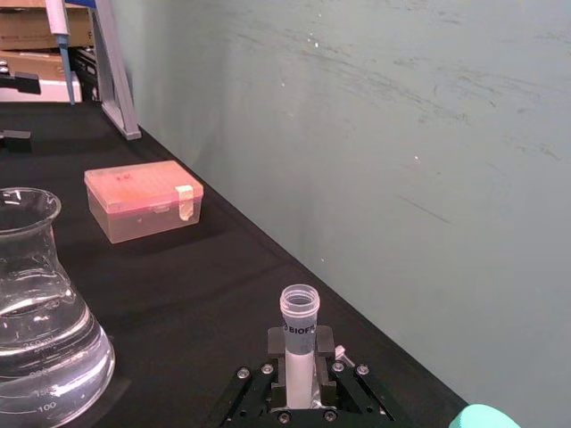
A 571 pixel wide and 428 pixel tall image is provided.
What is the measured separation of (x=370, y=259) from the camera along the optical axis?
2.655ft

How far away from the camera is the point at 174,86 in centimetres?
124.2

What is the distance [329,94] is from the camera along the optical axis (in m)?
0.773

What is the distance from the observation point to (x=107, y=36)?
0.557 m

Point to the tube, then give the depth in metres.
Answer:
[301,342], 0.148 metres

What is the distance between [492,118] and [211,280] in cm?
50.0

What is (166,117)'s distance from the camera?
4.432ft

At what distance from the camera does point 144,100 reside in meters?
1.450

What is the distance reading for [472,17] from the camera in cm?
54.1

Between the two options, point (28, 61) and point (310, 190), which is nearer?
point (310, 190)

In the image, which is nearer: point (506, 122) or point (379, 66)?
point (506, 122)

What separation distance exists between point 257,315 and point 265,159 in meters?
0.681

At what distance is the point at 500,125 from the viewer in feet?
1.805

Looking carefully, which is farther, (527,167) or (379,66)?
(379,66)

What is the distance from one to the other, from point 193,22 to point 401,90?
2.410ft

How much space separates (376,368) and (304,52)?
2.276 feet

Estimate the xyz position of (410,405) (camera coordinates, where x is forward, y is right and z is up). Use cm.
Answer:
(29.9, 10.9, -16.4)

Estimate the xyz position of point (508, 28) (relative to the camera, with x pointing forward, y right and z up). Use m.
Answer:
(0.511, 0.329, 0.275)
